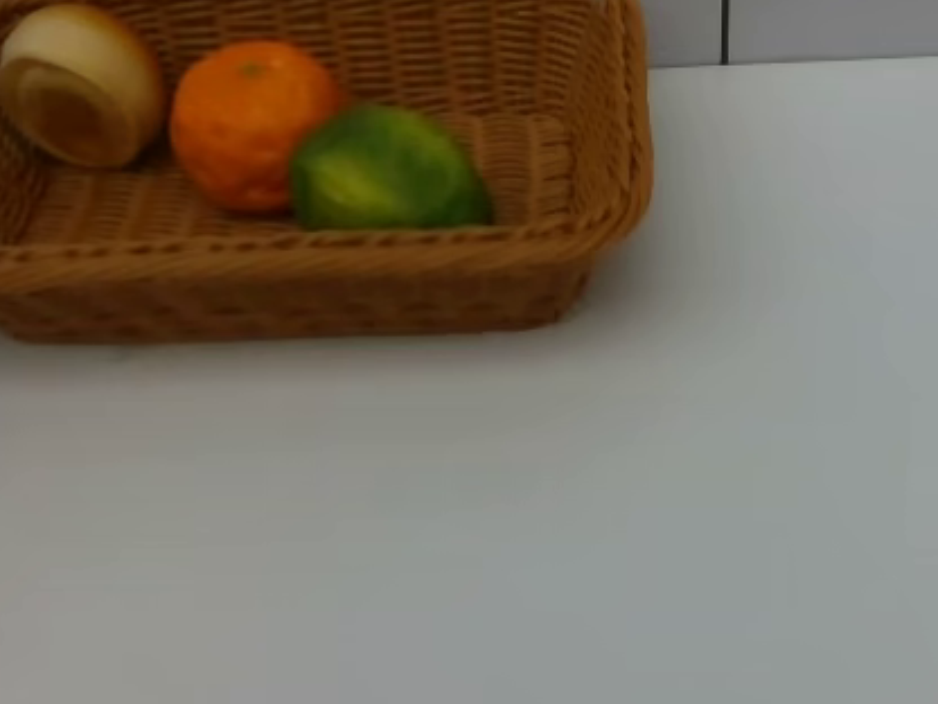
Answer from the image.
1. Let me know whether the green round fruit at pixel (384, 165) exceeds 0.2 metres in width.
No.
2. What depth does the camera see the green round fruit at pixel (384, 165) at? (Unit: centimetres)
Looks like 50.6 centimetres.
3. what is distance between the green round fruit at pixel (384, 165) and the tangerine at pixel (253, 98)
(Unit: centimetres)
My estimate is 8.3 centimetres.
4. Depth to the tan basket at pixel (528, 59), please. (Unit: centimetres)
Approximately 62.1 centimetres.
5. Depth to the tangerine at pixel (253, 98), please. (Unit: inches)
Depth: 21.7 inches.
